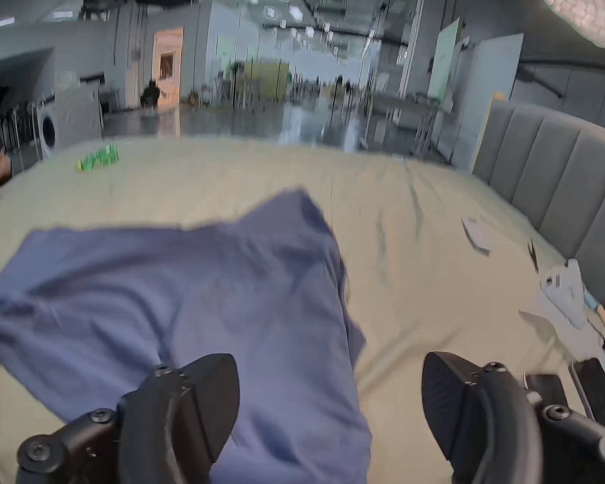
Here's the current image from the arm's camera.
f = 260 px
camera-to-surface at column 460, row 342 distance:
26 centimetres
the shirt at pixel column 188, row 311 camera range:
27 centimetres
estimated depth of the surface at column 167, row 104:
579 centimetres
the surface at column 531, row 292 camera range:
33 centimetres
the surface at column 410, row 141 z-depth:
401 centimetres
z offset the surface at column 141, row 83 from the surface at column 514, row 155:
484 centimetres
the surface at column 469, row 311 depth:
30 centimetres
